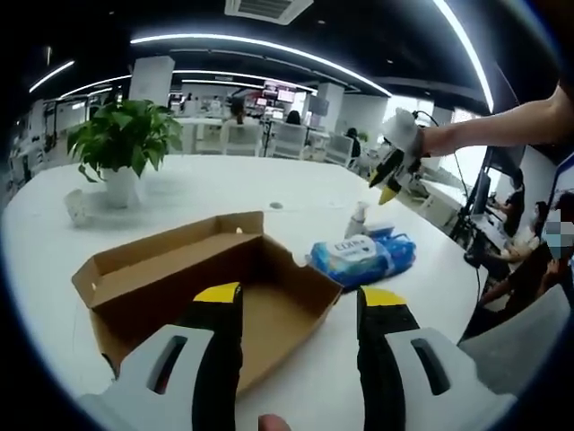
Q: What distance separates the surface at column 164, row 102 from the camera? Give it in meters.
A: 3.557 m from the camera.
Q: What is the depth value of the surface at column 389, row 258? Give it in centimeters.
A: 36.8 cm from the camera.
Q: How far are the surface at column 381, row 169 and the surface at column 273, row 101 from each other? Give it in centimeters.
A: Around 342.1 cm, point to point.
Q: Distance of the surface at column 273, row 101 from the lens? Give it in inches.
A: Roughly 124.3 in.
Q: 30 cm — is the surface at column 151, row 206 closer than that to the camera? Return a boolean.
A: False
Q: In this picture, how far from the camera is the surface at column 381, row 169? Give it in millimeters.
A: Approximately 390 mm.
